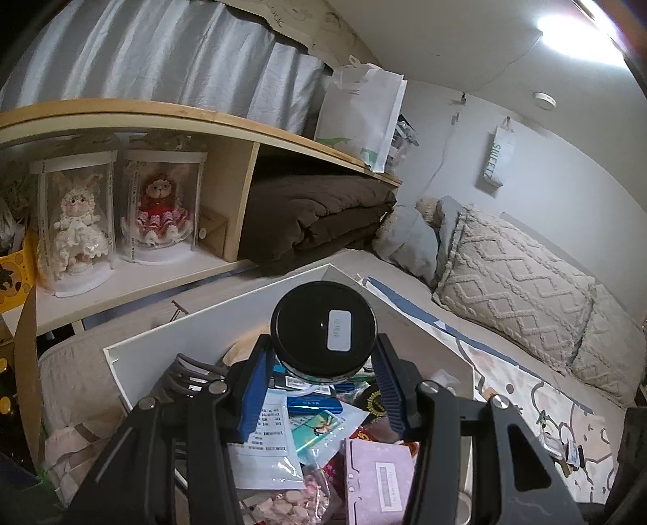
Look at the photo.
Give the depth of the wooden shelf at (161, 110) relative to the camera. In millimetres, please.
216 mm
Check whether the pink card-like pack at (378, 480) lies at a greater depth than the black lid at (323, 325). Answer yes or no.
yes
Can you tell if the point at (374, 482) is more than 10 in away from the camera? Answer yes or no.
no
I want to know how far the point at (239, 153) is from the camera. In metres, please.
0.400 m
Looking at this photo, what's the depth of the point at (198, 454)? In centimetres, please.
4.6 cm
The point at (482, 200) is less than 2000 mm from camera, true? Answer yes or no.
yes
